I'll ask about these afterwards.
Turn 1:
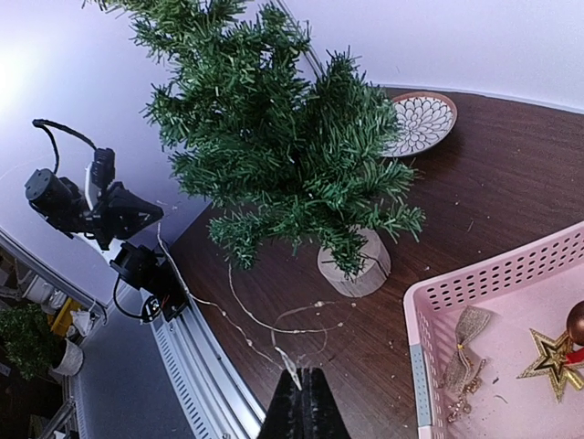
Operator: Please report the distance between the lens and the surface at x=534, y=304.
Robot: 27.5 centimeters, roughly.
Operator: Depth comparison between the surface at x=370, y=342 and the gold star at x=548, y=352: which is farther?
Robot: The surface at x=370, y=342 is deeper.
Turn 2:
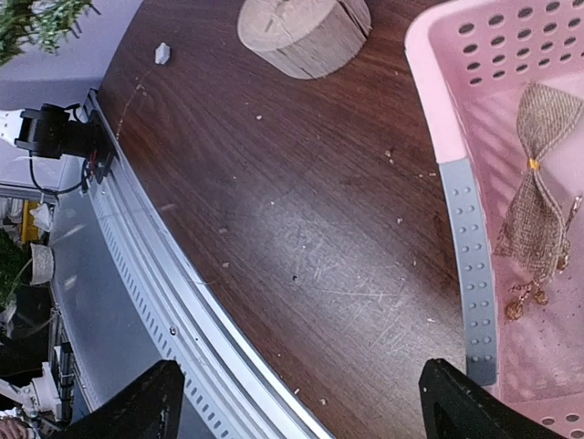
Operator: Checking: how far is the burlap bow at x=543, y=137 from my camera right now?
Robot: Close to 13.1 centimeters.
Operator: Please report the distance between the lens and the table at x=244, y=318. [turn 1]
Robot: 50.5 centimeters.
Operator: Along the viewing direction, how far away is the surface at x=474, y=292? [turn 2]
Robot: The camera is 8.8 centimeters from the surface at x=474, y=292.
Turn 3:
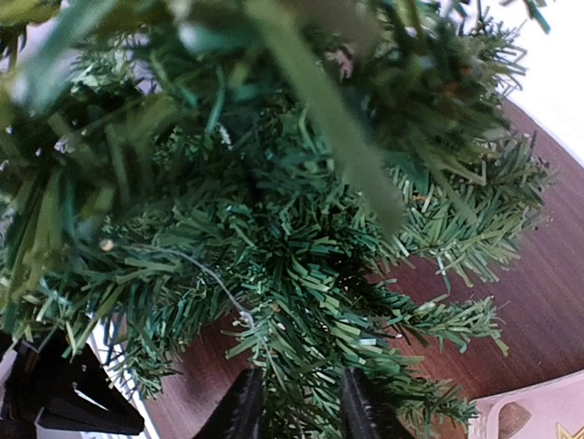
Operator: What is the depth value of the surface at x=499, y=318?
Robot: The depth is 28.1 centimeters.
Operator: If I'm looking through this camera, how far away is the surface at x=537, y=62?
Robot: Roughly 35.2 centimeters from the viewpoint.
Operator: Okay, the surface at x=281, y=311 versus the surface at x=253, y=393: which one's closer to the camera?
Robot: Going with the surface at x=253, y=393.
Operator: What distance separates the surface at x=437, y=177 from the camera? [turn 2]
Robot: The camera is 17.5 centimeters from the surface at x=437, y=177.
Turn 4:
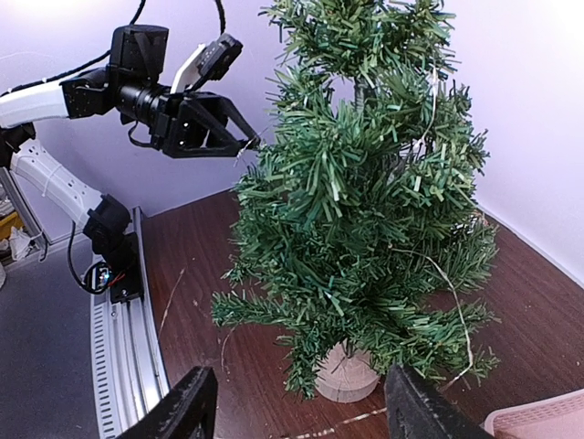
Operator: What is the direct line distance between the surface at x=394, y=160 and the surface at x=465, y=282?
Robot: Roughly 14.8 centimeters.
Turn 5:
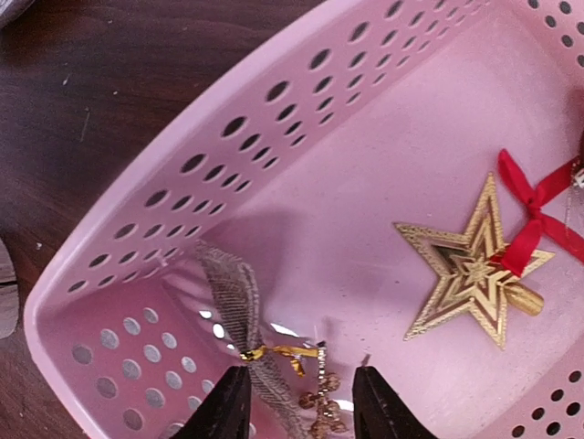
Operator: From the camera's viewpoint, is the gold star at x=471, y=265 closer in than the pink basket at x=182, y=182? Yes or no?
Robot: No
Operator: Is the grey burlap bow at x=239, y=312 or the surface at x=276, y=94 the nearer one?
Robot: The surface at x=276, y=94 sits closer.
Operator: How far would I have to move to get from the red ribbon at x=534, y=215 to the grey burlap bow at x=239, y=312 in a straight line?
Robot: Straight line: 15.8 centimeters.
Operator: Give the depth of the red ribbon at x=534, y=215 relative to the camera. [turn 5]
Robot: About 13.0 centimeters from the camera.
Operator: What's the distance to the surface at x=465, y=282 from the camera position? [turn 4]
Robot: Roughly 23.4 centimeters from the viewpoint.
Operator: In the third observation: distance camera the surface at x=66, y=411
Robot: Depth: 13.2 centimeters.
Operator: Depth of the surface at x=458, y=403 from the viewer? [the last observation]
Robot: Its depth is about 13.4 centimeters.
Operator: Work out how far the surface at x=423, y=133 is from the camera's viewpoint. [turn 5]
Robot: Approximately 13.9 centimeters.
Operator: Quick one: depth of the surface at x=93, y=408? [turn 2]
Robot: That's 49.2 centimeters.
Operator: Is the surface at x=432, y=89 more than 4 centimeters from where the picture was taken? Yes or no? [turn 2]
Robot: Yes
